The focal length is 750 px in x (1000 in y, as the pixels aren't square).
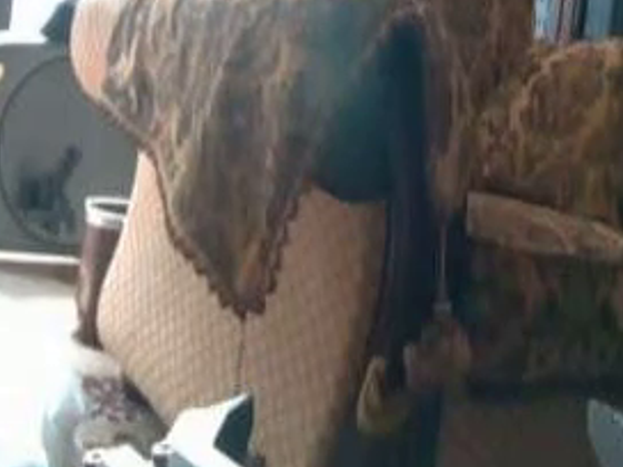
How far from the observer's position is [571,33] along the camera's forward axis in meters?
2.981

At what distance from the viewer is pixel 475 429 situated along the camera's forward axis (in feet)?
3.479

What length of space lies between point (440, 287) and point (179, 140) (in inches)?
14.60

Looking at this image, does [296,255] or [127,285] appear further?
[127,285]

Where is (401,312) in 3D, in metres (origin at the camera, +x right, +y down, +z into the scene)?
(0.116, 0.074, 0.944)

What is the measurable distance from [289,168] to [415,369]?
26.1cm

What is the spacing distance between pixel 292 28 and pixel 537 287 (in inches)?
17.79

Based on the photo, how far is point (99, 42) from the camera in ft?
4.543

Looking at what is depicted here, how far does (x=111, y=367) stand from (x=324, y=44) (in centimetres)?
109.0

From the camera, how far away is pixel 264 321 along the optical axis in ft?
3.588

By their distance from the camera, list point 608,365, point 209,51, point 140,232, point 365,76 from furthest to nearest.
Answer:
1. point 140,232
2. point 608,365
3. point 209,51
4. point 365,76

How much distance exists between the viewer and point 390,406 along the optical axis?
95.3 centimetres

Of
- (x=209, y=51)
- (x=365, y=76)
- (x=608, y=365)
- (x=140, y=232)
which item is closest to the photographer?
(x=365, y=76)

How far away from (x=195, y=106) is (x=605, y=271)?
628 millimetres

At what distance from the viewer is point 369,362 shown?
95.2cm

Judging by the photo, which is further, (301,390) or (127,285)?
(127,285)

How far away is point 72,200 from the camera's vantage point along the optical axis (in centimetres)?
247.0

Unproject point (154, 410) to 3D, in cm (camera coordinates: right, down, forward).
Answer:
(-30.1, 25.7, 150.7)

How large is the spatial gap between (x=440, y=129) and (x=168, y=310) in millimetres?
642

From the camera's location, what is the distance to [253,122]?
847mm

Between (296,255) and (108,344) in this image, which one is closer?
(296,255)

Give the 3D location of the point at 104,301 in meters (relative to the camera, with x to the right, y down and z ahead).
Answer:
(-0.431, 0.104, 1.628)

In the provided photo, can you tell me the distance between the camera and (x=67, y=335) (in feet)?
6.182
